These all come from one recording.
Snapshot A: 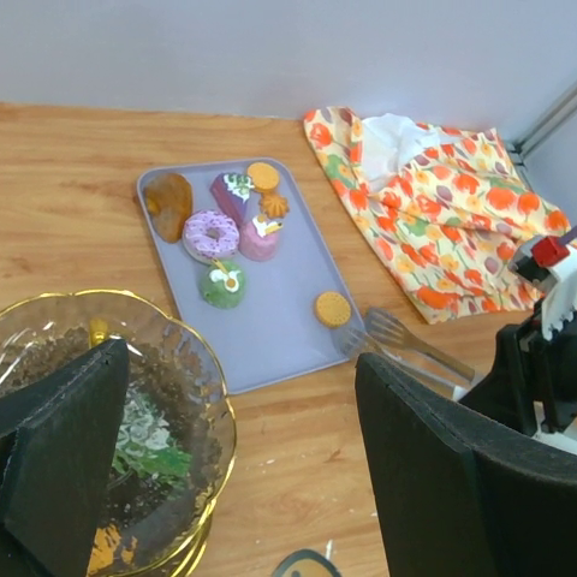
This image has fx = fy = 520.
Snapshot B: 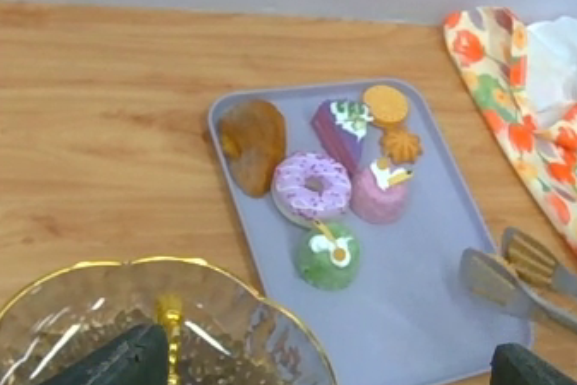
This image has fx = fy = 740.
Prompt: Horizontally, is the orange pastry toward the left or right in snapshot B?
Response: right

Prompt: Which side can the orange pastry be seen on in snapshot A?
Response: left

